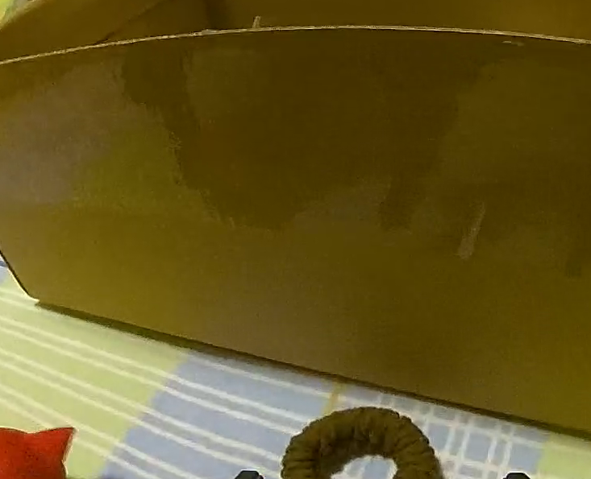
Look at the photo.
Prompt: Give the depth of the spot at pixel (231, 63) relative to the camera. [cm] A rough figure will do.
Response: 14 cm

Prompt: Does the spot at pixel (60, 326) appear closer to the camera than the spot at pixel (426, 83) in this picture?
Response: no

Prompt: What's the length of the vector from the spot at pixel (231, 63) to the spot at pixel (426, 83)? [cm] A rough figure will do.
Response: 5 cm

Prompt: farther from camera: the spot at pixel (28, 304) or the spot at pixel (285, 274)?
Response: the spot at pixel (28, 304)

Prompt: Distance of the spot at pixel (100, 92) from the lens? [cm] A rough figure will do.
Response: 16 cm

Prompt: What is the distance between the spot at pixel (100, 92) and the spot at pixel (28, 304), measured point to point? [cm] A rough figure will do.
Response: 17 cm

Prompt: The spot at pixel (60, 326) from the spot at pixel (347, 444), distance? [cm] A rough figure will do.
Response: 16 cm

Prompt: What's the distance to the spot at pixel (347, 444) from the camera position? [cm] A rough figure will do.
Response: 18 cm

